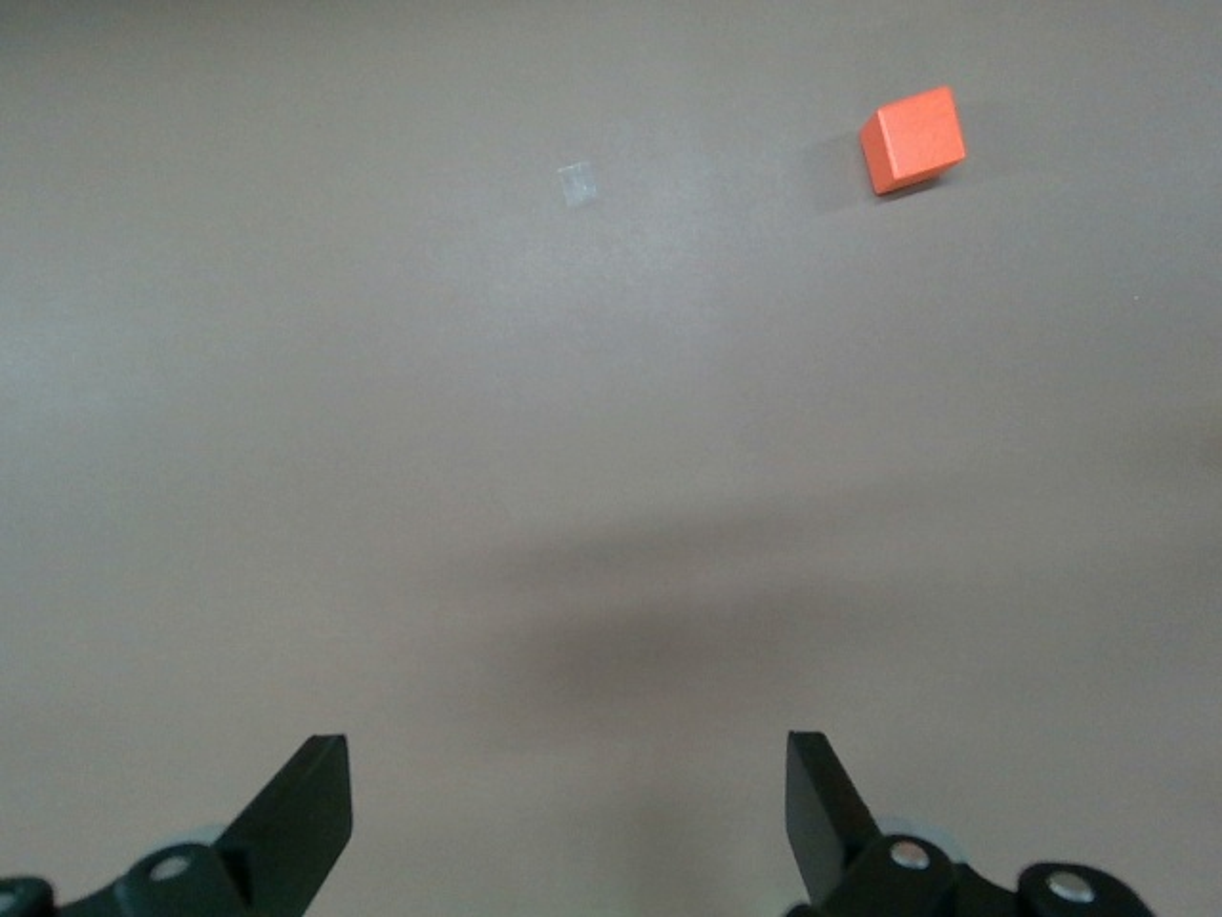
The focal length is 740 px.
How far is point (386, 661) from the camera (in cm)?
61.6
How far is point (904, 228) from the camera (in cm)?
54.3
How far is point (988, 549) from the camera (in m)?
0.573
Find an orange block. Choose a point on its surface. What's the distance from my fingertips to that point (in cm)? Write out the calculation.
Where the fingertips would meet: at (570, 746), depth ≈ 16.4 cm
Orange block: at (913, 134), depth ≈ 49.7 cm
Ahead = object depth − fingertip depth = 49.7 − 16.4 = 33.3 cm
Right of the fingertips ≈ 21.1 cm
Down from the fingertips ≈ -28.7 cm
Distance = √(ahead² + right² + down²) = √(33.3² + 21.1² + (-28.7)²) = 48.8 cm
